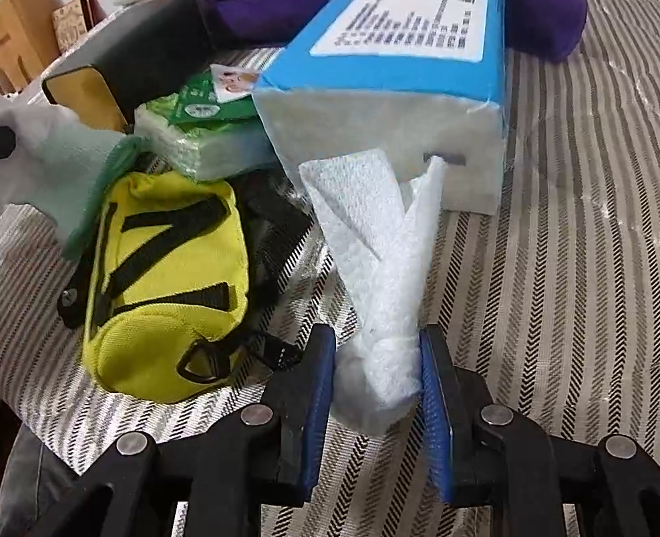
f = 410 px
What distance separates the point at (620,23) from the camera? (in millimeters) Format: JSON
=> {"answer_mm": 230}
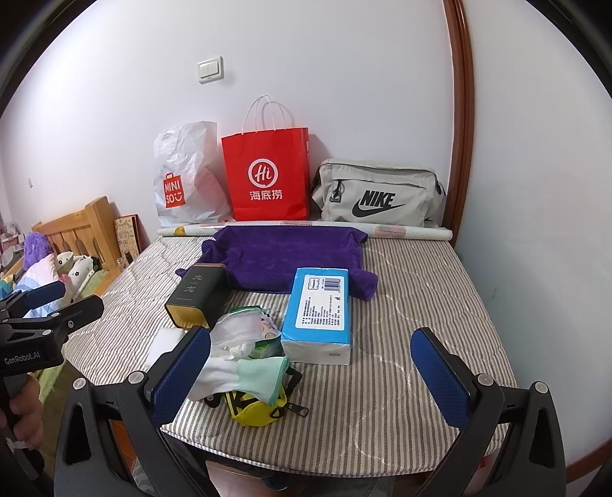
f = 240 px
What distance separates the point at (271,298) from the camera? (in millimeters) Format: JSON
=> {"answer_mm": 436}
